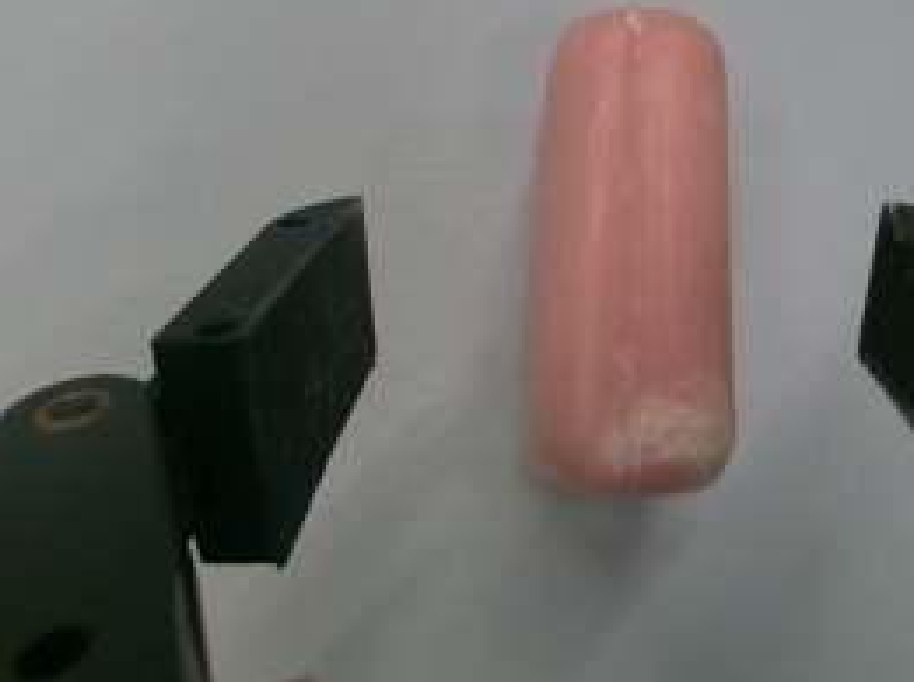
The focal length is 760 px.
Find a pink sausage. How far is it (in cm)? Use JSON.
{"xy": [628, 354], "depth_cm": 10.8}
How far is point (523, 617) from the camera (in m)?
0.146
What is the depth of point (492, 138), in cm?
17.3
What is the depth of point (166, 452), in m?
0.074
